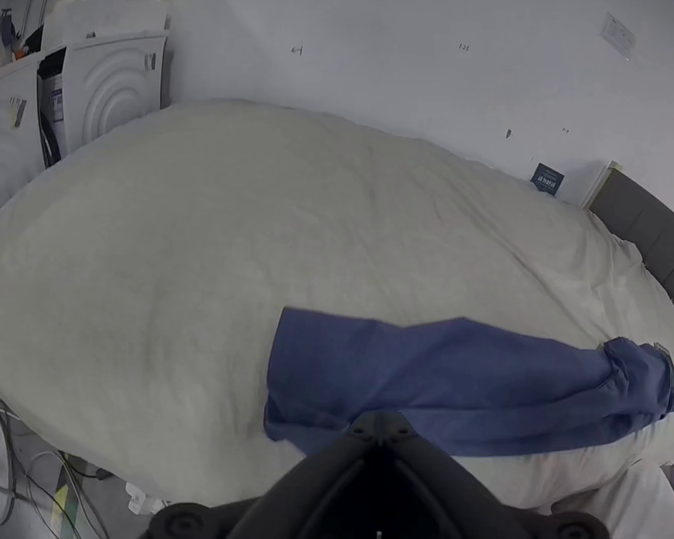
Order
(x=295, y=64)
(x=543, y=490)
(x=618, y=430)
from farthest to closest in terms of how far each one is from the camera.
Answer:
1. (x=295, y=64)
2. (x=618, y=430)
3. (x=543, y=490)

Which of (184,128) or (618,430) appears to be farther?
(184,128)

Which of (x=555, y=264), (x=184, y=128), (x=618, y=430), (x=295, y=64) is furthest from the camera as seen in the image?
(x=295, y=64)

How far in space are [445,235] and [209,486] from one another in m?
0.48

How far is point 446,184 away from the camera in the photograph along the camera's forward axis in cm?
68.1

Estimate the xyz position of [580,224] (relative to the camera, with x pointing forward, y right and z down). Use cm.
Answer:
(78.5, 88.9, -19.3)

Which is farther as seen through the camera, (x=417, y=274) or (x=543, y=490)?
(x=417, y=274)

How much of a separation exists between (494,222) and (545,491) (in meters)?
0.54

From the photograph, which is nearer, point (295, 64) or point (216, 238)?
point (216, 238)

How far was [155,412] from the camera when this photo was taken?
18.8cm

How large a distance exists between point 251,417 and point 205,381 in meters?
0.05

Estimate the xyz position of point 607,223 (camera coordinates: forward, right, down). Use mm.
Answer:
(888, 1221, -253)

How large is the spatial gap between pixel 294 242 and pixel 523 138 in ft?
4.07

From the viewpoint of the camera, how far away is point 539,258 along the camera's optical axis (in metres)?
0.49

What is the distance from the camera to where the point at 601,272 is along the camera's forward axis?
20.89 inches

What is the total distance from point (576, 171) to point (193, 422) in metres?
1.68

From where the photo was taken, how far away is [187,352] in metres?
0.24

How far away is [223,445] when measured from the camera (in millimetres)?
185

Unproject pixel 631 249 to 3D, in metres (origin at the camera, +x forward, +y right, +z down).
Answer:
(0.681, 1.114, -0.111)

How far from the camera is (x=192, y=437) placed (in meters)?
0.18

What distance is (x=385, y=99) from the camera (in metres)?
1.04

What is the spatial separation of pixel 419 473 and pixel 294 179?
519 millimetres

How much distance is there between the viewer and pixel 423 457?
0.07 m
